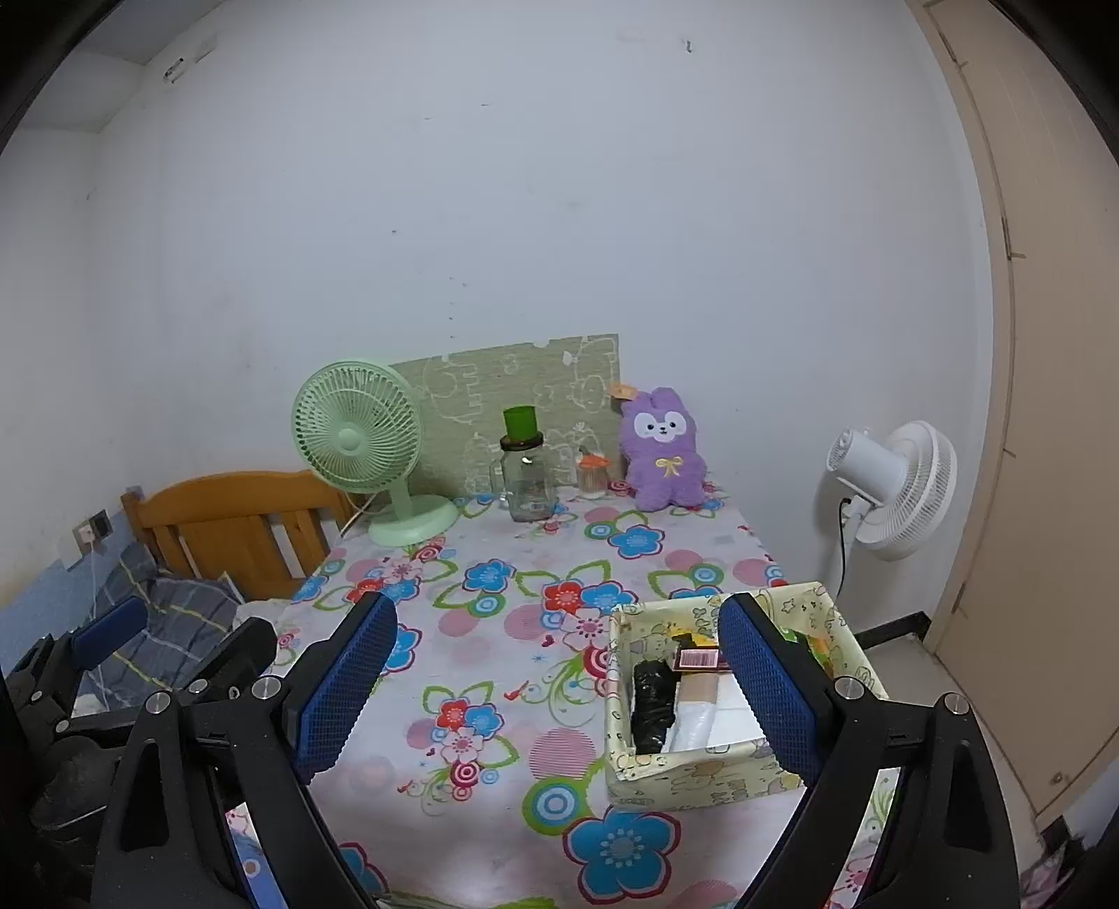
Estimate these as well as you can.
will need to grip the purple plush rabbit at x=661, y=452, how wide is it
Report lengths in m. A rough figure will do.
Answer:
0.13 m.
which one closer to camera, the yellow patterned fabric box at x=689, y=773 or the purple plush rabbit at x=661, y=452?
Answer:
The yellow patterned fabric box.
